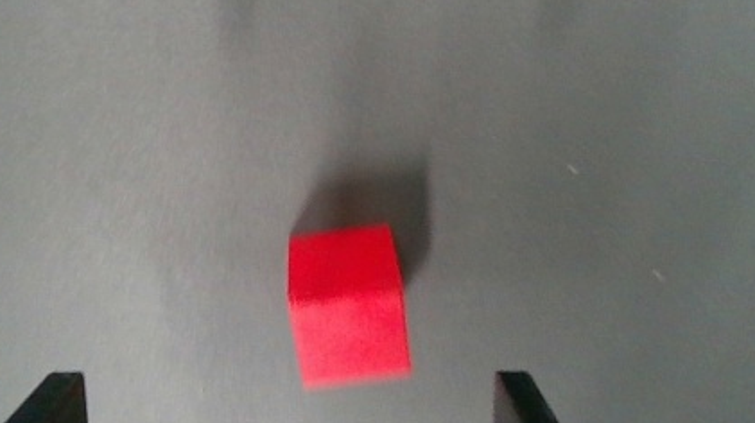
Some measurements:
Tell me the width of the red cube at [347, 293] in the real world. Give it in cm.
It measures about 3 cm.

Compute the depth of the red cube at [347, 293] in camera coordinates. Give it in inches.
8 in from the camera.

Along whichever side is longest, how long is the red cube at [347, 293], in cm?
That's around 5 cm.

